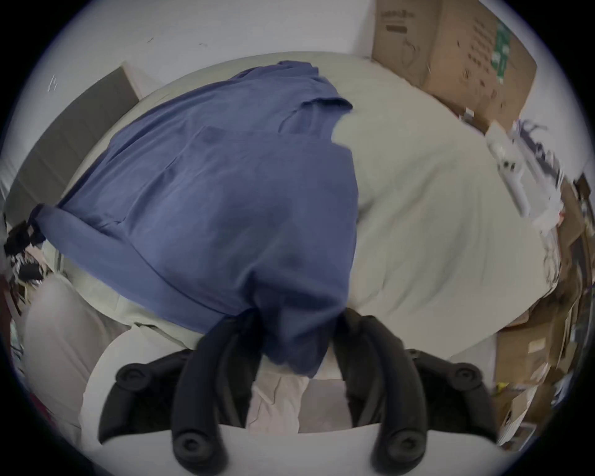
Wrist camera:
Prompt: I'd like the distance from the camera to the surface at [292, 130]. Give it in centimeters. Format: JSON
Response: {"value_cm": 17.4}

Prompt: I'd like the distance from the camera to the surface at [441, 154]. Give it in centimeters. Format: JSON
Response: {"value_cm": 15.8}

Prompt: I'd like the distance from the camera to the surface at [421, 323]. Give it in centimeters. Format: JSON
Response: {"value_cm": 10.7}

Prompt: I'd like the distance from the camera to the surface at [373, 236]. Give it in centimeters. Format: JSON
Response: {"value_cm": 13.1}

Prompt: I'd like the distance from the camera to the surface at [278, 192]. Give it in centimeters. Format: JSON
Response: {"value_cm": 13.9}

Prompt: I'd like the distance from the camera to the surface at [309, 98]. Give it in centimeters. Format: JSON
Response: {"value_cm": 20.3}

